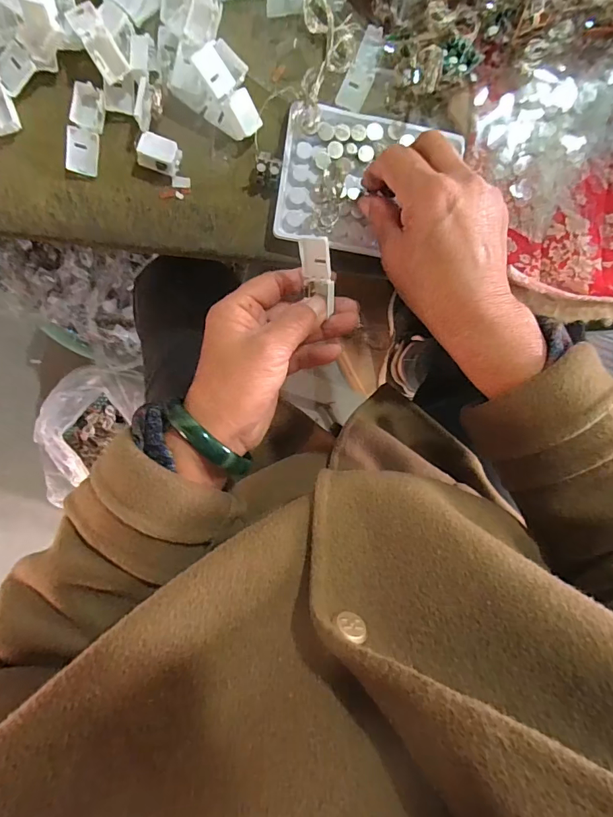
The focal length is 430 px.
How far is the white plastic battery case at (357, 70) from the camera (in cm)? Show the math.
Edges: (381, 28), (345, 109)
Real size ≈ 6.3 cm
Size in the image = √((381 − 345)² + (109 − 28)²) = 89 px
Depth = focal length × real size / size in the image = 430 × 6.3 / 89 = 30.4 cm
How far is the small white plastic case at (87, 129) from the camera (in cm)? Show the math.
Edges: (91, 83), (79, 175)
Real size ≈ 6.3 cm
Size in the image = √((91 − 79)² + (175 − 83)²) = 93 px
Depth = focal length × real size / size in the image = 430 × 6.3 / 93 = 29.1 cm
